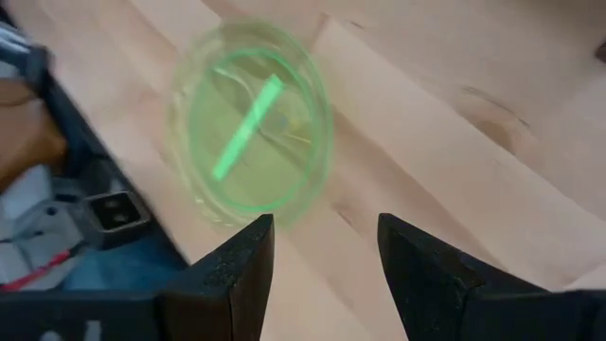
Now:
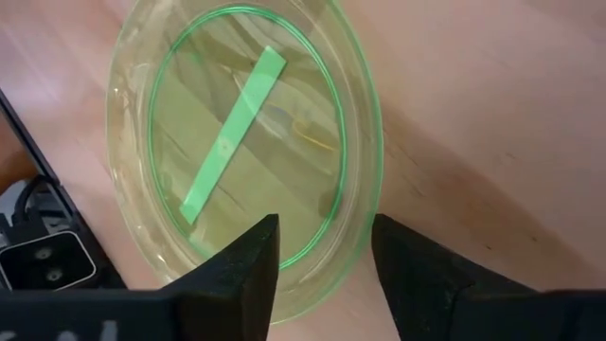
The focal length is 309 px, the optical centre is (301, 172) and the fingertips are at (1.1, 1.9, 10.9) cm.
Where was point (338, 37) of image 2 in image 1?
[312, 74]
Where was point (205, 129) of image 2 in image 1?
[232, 121]
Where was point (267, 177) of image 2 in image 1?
[271, 151]
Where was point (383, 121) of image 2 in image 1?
[333, 124]
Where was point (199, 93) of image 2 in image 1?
[228, 97]
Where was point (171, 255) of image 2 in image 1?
[206, 199]
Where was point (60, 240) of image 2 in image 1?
[118, 197]
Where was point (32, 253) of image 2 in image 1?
[104, 203]
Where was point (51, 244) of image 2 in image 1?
[114, 199]
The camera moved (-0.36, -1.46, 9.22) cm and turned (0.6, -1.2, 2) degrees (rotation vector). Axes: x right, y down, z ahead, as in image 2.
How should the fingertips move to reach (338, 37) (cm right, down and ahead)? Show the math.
In image 1: (312, 74)
Lens distortion: small
Corrected for the turn = (312, 74) rotated by (-0.6, 1.2, -2) degrees = (315, 77)
Parallax in y = 77 − 37 = 40 px
Pixels from centre = 77 − 172 = -95 px
Depth = (focal length × move down − pixels from centre × move ahead) ÷ parallax = (309 × (-1.46) − (-95) × 9.22) ÷ 40 = (-451.14 − (-875.9)) ÷ 40 = 424.76 ÷ 40 = 10.6 cm
Right of the camera = (x − centre x) × depth ÷ focal length = (338 − 301) × 10.6 ÷ 309 = 1.3 cm
Down from the camera = (y − centre y) × depth ÷ focal length = (37 − 172) × 10.6 ÷ 309 = -4.6 cm
Offset = (right, down, depth) − fingertips = (1.3, -4.6, 10.6) − (1.1, 1.9, 10.9) = (0.2, -6.5, -0.3) cm
If I closed now, would that point be between the fingertips? no
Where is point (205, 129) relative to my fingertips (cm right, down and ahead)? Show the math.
In image 1: (232, 121)
Lens distortion: small
Corrected for the turn = (232, 121) rotated by (-0.6, 1.2, -2) degrees = (237, 127)
Parallax in x = 237 − 205 = 32 px
Pixels from centre = 237 − 301 = -64 px
Depth = (focal length × move right − pixels from centre × move ahead) ÷ parallax = (309 × (-0.36) − (-64) × 9.22) ÷ 32 = (-111.24 − (-590.08)) ÷ 32 = 478.84 ÷ 32 = 15.0 cm
Right of the camera = (x − centre x) × depth ÷ focal length = (205 − 301) × 15.0 ÷ 309 = -4.7 cm
Down from the camera = (y − centre y) × depth ÷ focal length = (129 − 172) × 15.0 ÷ 309 = -2.1 cm
Offset = (right, down, depth) − fingertips = (-4.7, -2.1, 15.0) − (1.1, 1.9, 10.9) = (-5.8, -4.0, 4.1) cm
If I closed now, would that point be between the fingertips? no
